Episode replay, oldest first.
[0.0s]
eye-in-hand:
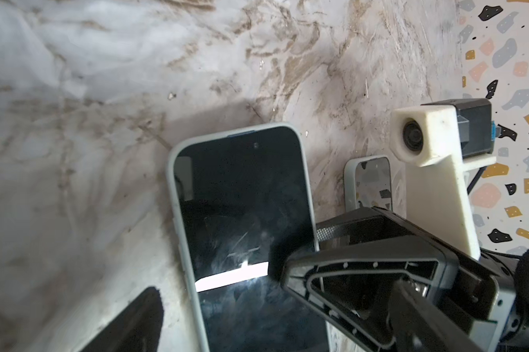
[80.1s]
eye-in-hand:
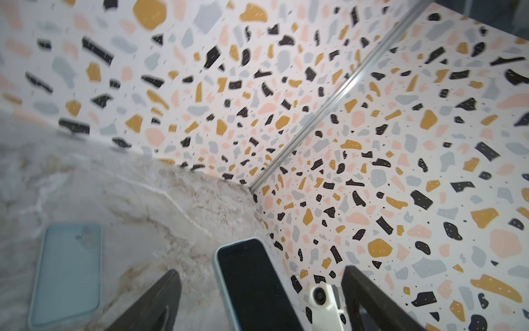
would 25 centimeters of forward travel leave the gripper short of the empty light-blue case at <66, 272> No
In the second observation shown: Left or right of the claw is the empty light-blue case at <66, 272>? The empty light-blue case at <66, 272> is positioned to the gripper's left.
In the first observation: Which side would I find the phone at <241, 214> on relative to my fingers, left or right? To line up with the phone at <241, 214>, the gripper must shift left.
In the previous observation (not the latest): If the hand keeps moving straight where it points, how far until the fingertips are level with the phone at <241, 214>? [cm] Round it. In the gripper's forward direction, the gap from the tips to the phone at <241, 214> measures 4 centimeters.
